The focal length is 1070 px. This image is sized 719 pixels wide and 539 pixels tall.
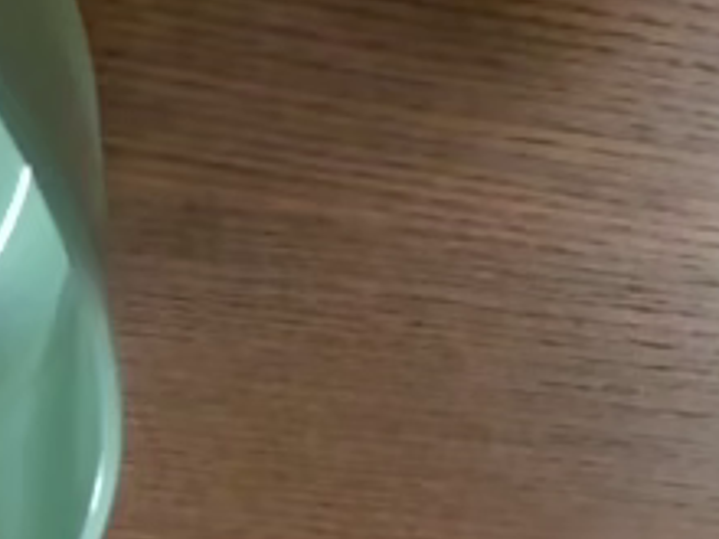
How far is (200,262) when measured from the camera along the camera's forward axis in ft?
0.422

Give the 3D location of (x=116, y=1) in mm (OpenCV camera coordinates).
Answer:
(-25, -28, 108)

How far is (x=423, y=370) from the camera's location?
13.9 centimetres

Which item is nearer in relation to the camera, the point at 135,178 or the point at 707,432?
the point at 135,178

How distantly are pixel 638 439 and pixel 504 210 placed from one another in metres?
0.042

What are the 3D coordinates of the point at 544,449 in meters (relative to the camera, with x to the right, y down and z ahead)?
(0.025, 0.024, 0.147)

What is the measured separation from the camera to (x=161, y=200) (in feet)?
0.405

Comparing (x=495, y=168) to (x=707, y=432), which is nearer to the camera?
(x=495, y=168)

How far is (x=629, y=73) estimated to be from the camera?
11.2 centimetres

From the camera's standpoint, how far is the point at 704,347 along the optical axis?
136 mm

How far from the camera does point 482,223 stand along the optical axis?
124mm

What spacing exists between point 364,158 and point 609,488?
63 millimetres

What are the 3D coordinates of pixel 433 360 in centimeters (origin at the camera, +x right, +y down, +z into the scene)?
(0.9, 1.1, 13.8)

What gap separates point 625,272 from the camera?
0.422 ft

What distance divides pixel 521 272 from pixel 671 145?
0.023 metres

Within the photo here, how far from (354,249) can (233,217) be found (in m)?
0.015

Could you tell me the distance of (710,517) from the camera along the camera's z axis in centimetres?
15.5

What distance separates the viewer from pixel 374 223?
0.125 meters

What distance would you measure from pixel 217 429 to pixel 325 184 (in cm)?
4.3

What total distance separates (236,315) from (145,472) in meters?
0.033
